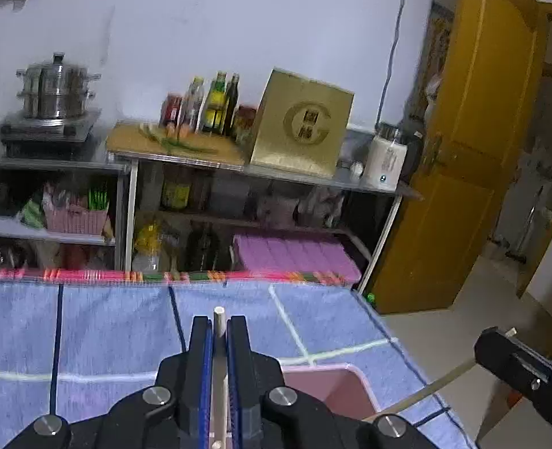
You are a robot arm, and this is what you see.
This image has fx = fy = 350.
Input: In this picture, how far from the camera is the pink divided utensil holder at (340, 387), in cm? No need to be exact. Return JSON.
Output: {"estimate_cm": 28}
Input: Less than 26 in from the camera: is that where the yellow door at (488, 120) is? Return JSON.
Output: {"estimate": false}
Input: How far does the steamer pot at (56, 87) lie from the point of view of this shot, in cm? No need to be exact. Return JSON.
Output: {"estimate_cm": 91}
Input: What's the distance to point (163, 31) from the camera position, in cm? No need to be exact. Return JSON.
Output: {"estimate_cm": 121}
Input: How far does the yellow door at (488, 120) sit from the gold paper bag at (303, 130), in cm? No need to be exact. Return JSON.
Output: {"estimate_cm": 103}
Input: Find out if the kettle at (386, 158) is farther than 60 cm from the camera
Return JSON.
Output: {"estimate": true}
